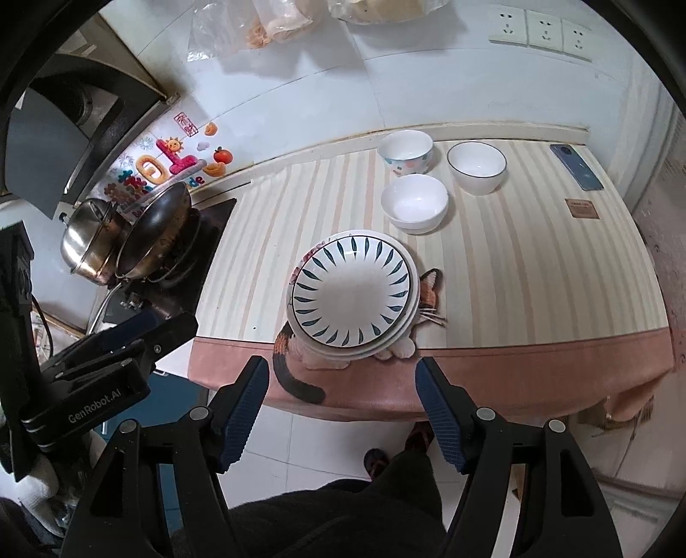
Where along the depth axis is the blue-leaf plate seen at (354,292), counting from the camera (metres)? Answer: ~0.410 metres
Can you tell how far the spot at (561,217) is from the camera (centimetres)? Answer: ~35.0 centimetres
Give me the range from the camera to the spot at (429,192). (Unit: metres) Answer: ~0.426 metres
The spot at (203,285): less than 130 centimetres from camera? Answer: yes
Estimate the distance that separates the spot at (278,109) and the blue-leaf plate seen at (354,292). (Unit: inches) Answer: ~18.3 inches
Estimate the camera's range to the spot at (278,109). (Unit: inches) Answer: ~19.5 inches
